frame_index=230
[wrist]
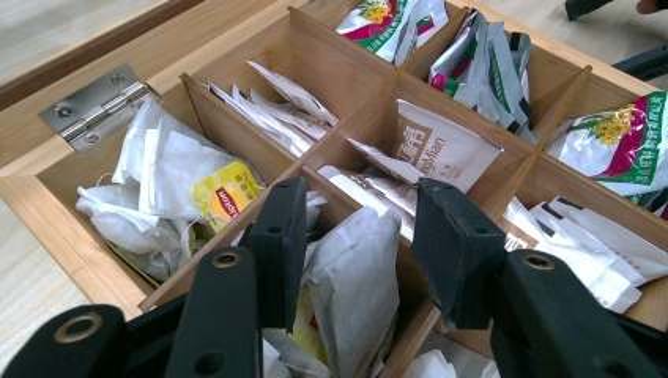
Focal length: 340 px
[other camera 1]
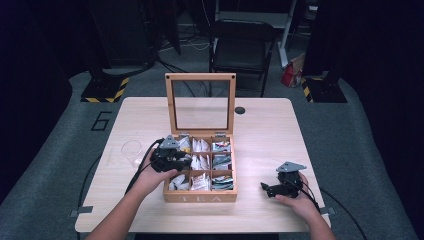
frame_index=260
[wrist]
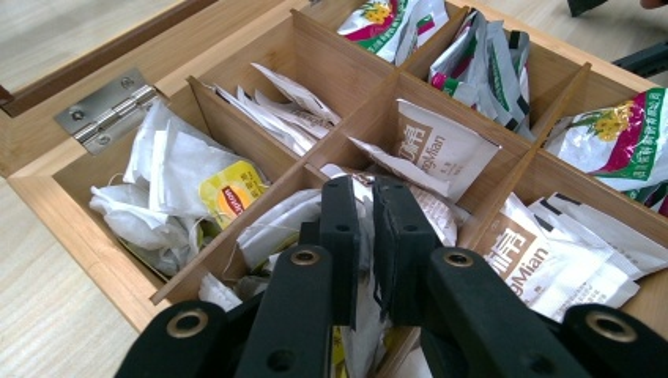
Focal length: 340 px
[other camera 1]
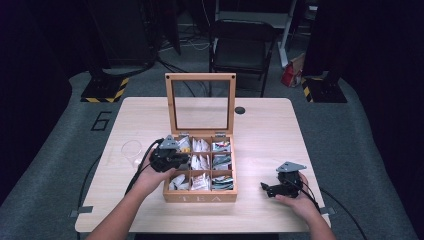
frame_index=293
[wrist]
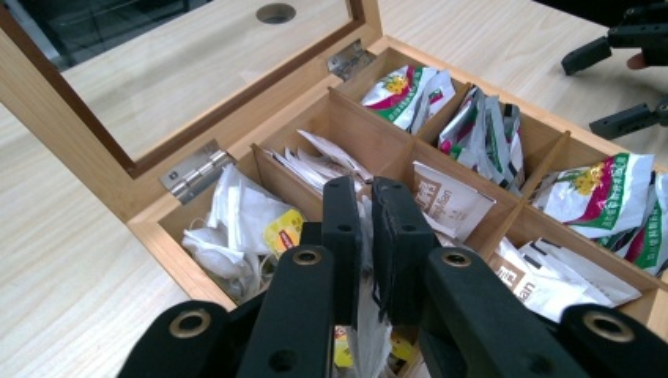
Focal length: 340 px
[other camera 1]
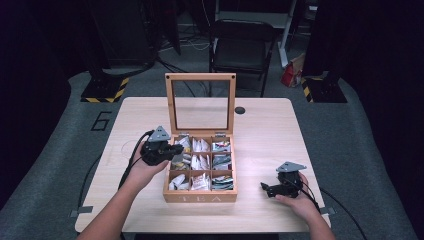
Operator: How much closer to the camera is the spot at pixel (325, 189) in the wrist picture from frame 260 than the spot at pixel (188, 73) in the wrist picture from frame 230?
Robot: 48 millimetres
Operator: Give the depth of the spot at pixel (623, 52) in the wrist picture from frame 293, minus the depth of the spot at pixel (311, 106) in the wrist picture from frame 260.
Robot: 198 millimetres
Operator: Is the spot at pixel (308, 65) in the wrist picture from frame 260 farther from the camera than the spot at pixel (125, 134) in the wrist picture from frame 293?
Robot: yes
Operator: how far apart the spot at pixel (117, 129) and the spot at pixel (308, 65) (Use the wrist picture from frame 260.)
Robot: around 107 millimetres
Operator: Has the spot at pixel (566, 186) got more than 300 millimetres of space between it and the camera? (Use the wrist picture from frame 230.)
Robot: no
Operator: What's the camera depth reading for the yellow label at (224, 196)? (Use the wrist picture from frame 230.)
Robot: around 139 millimetres
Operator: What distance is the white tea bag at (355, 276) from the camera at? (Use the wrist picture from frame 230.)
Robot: around 94 millimetres
